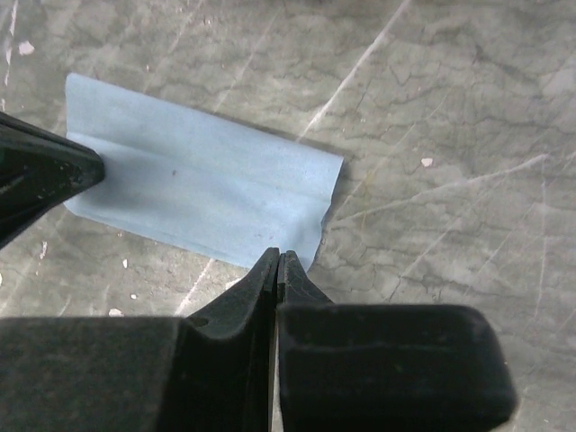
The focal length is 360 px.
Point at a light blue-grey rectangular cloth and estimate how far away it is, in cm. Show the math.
Position in the image: (202, 184)
Edges: (168, 243), (207, 114)
Size in the image = sqrt((207 - 168)^2 + (243 - 114)^2) = 135 px
Real size: about 6.5 cm
Distance from the camera = focal length * real size / size in the image = 360 * 6.5 / 135 = 17.3 cm
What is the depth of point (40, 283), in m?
0.191
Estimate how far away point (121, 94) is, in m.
0.170
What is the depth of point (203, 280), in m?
0.174
